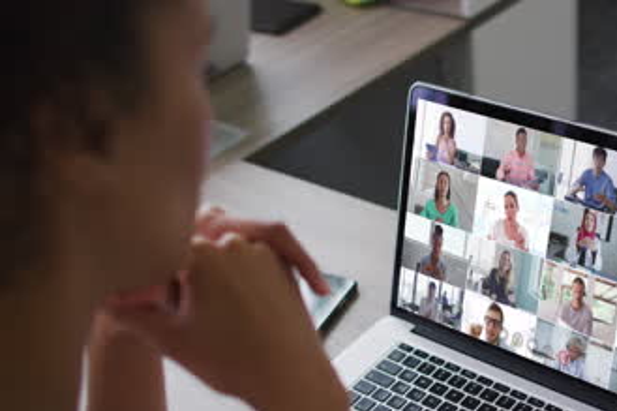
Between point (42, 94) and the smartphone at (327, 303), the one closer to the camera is point (42, 94).
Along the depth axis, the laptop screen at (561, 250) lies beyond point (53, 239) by forty-seven centimetres.
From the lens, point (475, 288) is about one hundred forty-two centimetres away.
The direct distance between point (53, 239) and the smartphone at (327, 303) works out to sixty-six centimetres.
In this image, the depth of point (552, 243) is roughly one hundred thirty-six centimetres.
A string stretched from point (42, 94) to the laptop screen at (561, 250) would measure sixty-one centimetres.
